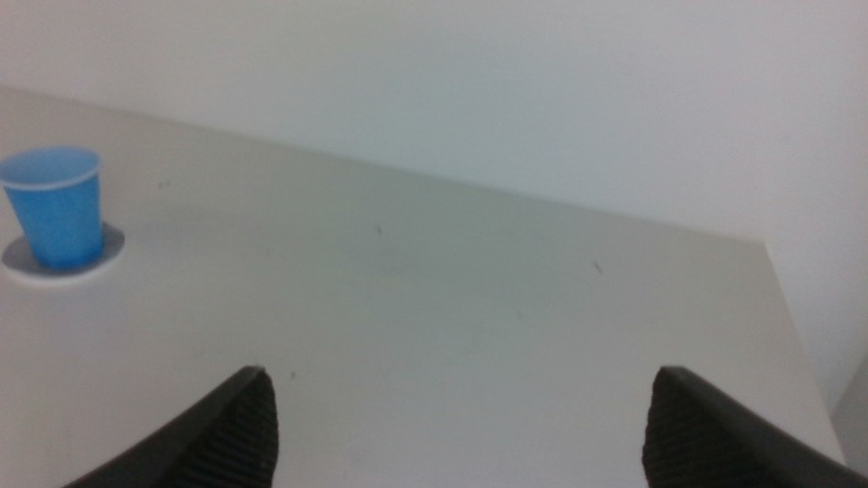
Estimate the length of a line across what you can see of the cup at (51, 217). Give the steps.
Real size ≈ 9.5 cm
Edge pixels: (49, 146), (53, 268)
Apparent size = sqrt((53 - 49)^2 + (268 - 146)^2) = 122 px
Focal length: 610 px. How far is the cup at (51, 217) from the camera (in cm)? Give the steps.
Depth = focal length * real size / apparent size = 610 * 9.5 / 122 = 47.5 cm
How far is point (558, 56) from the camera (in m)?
0.592
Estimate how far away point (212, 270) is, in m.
0.502
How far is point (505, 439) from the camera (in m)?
0.381
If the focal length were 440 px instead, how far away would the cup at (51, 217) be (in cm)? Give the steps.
Depth = focal length * real size / apparent size = 440 * 9.5 / 122 = 34.3 cm
